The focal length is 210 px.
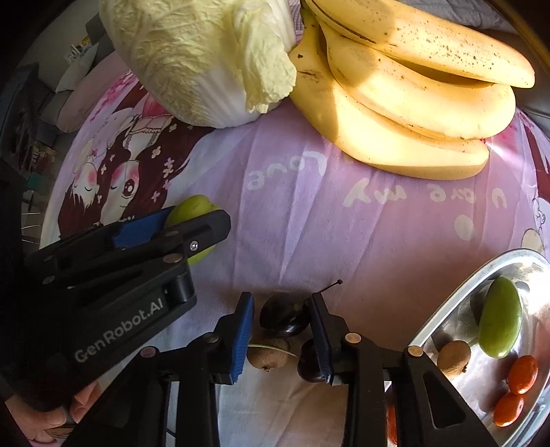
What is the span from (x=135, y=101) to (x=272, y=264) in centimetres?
32.0

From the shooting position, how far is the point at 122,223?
0.111 metres

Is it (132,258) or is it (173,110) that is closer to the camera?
(132,258)

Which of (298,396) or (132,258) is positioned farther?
(298,396)

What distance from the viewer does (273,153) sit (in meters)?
0.142

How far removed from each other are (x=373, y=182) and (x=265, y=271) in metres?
0.093

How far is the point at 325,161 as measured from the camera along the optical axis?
5.27 inches

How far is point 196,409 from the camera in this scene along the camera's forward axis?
0.139ft

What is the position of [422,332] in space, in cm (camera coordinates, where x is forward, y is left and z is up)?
(7.9, -7.1, -4.4)

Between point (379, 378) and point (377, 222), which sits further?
point (377, 222)

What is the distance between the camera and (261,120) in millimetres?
151

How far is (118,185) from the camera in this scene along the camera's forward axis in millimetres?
185

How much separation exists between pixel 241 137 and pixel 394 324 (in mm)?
174

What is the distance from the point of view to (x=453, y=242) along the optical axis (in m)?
0.106

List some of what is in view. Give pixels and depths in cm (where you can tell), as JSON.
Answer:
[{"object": "metal plate", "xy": [447, 316]}, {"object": "small brown fruit", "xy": [267, 355], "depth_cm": 10.8}, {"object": "green fruit", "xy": [499, 322]}, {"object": "dark cherry", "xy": [282, 317], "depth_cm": 10.8}]

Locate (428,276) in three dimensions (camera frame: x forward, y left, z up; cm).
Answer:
(10.8, -9.5, -2.2)

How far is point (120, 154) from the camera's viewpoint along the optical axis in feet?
0.620

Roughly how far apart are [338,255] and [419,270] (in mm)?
55
